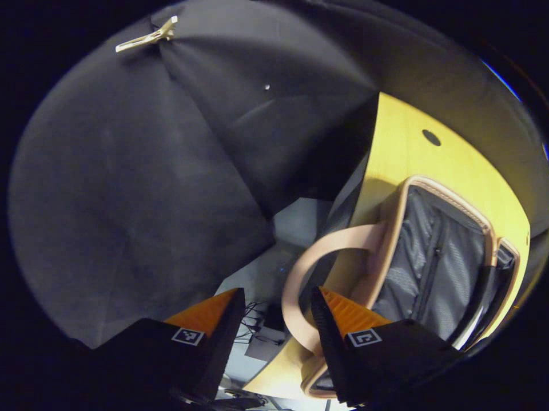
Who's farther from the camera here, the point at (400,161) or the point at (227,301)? The point at (400,161).
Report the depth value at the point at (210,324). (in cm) Approximately 8 cm.
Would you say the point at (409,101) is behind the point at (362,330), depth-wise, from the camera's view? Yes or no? Yes.
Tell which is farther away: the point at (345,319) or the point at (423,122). The point at (423,122).
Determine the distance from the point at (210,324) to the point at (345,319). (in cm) Approximately 8 cm.
